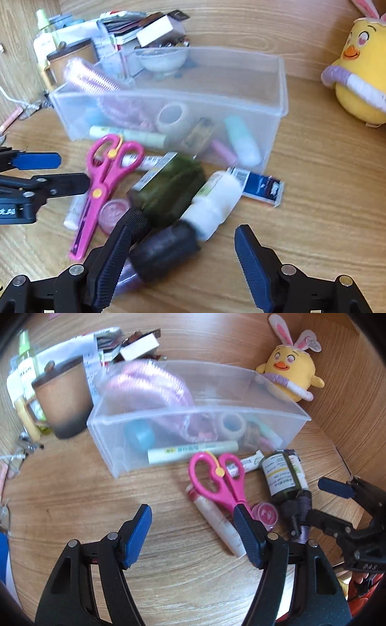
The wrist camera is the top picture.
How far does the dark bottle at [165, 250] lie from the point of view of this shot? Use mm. 119 mm
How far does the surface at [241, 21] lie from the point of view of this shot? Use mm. 337 mm
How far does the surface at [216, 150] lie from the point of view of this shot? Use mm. 189 mm
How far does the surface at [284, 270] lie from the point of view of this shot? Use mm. 70 mm
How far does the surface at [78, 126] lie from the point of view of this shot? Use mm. 239 mm
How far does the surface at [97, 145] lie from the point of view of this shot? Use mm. 208 mm
